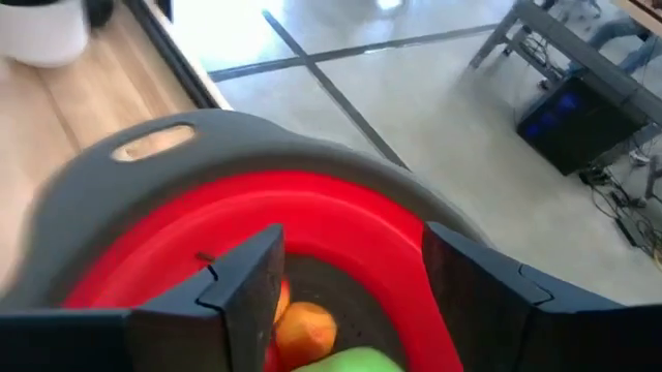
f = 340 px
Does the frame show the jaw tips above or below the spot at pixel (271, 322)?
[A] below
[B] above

B

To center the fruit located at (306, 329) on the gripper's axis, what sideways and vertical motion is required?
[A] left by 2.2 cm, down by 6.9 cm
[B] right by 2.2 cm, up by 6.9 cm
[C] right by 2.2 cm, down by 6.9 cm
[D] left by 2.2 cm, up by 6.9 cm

A

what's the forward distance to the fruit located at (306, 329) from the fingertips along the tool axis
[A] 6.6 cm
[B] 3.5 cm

B

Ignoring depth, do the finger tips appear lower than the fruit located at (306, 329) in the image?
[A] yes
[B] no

B

